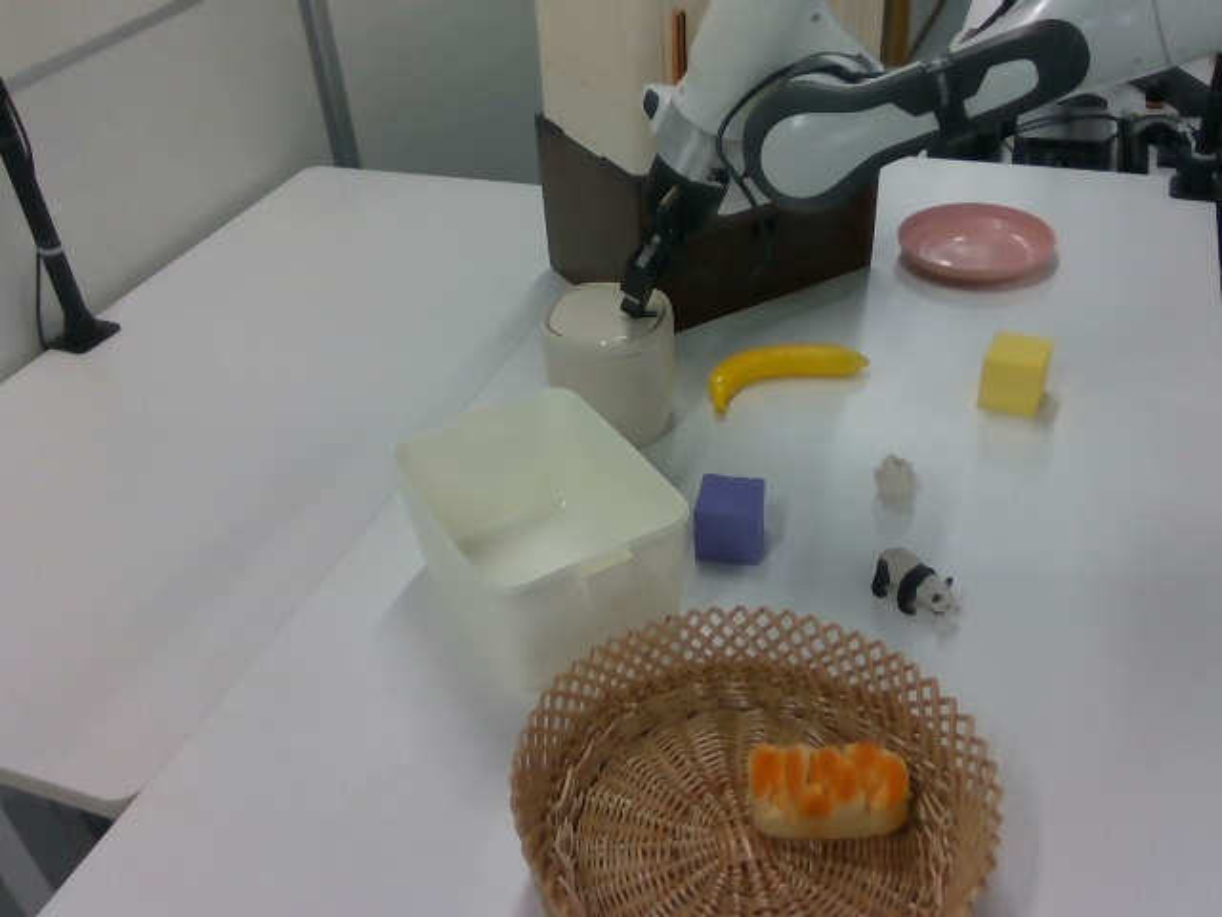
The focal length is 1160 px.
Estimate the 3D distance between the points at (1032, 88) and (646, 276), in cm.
37.8
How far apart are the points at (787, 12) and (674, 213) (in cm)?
20.6
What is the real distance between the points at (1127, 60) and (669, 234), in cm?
40.8
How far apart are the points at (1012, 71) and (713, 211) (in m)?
0.31
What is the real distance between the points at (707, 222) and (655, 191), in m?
0.06
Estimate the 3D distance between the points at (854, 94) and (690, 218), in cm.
23.0
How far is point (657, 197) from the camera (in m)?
1.07
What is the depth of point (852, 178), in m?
0.90
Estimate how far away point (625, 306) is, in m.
1.17
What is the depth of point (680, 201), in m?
1.06
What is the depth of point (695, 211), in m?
1.06
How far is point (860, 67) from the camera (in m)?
0.95
